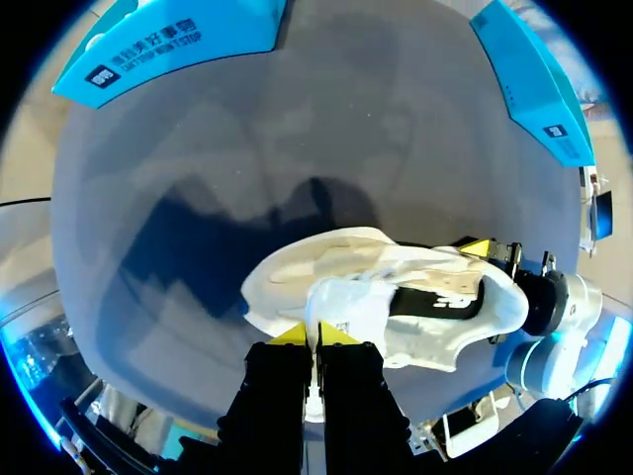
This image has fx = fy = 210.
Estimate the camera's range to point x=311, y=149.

20.0cm

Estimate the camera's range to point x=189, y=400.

24.4cm

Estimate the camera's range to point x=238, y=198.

20.4cm

